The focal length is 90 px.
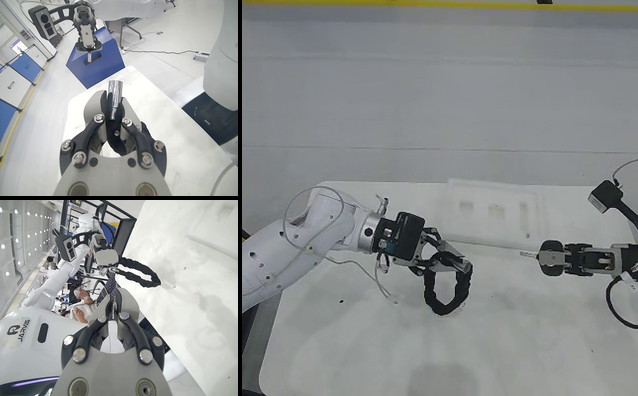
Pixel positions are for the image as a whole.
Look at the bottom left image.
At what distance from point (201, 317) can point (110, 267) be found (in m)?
0.349

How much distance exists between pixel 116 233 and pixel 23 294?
6.014 m

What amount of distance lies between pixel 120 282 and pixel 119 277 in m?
0.044

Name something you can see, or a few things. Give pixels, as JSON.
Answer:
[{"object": "small flat silver key", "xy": [114, 307]}]

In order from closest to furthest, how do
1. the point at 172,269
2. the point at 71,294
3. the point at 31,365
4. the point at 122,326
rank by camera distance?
the point at 122,326 < the point at 31,365 < the point at 172,269 < the point at 71,294

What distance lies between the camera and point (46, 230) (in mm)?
5043

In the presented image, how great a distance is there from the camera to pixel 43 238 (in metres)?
5.215

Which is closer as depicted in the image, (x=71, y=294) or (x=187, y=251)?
(x=187, y=251)

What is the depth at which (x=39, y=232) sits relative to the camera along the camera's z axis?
4864 millimetres

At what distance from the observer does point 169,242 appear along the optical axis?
0.393m

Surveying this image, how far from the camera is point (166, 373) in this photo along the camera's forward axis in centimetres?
61.0

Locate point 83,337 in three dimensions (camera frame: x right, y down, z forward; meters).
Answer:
(-0.025, 0.032, 0.066)

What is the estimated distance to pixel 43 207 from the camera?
174.49 inches

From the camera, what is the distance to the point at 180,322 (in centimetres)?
34.0

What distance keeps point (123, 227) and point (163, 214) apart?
2.565ft

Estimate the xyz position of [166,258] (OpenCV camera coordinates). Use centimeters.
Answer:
(23.9, -16.9, 40.2)

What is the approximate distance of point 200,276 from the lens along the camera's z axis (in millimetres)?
293

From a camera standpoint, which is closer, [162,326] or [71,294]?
[162,326]
